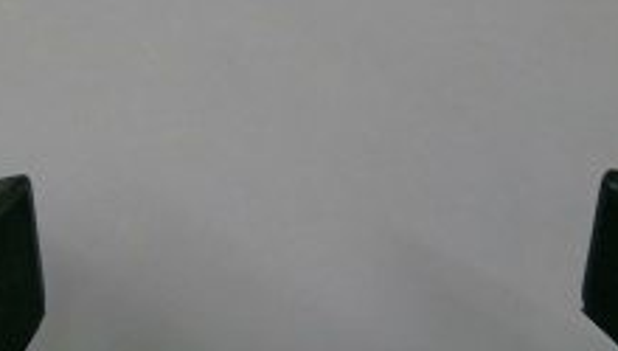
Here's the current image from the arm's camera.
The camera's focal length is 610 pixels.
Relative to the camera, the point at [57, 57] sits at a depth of 16 cm.
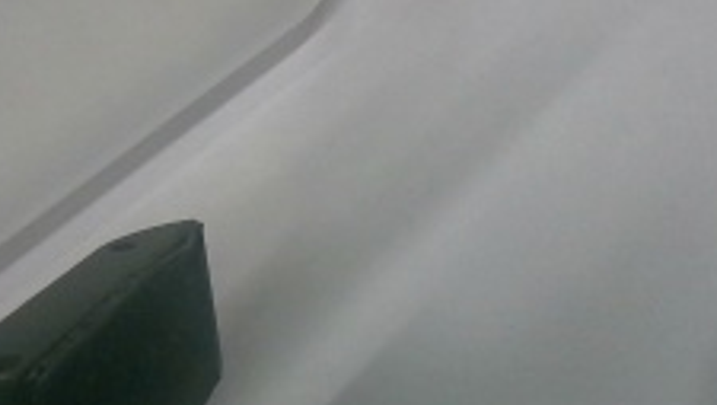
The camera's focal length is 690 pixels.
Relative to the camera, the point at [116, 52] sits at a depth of 14 cm.
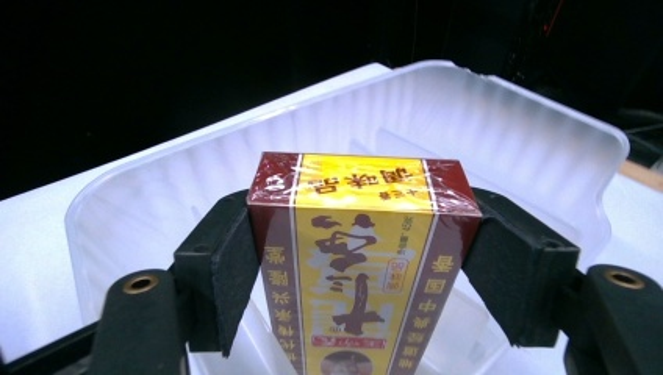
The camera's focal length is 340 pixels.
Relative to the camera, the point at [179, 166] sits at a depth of 16 cm.
